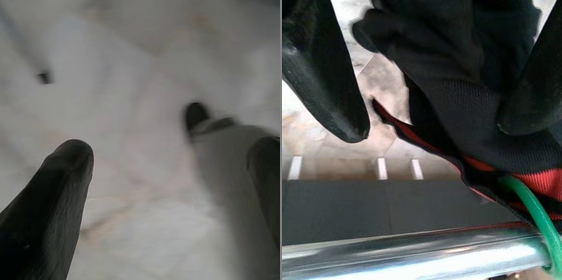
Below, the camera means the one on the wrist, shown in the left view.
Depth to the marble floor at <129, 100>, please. 23.2 in
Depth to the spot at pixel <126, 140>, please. 24.0 in
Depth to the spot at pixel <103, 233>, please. 26.1 in
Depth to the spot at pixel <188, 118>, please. 22.2 in
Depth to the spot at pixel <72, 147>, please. 3.7 in
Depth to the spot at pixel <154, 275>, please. 26.0 in
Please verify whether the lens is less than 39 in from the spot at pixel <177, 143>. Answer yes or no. yes
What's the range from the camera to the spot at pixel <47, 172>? 2.9 in
